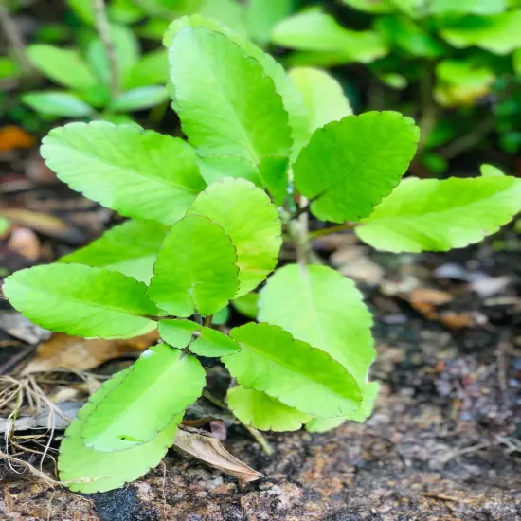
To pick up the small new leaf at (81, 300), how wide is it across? 34 mm.
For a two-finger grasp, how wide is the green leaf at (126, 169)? 46 mm.
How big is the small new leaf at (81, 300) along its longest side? 76 mm.
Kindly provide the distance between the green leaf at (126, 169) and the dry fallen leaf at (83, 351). 112 mm.
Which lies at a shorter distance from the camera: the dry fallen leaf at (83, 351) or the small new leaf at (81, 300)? The small new leaf.
